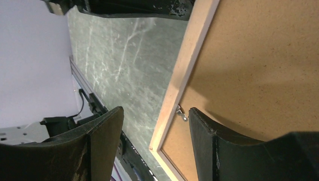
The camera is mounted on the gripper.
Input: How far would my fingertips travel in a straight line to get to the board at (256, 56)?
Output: 89 mm
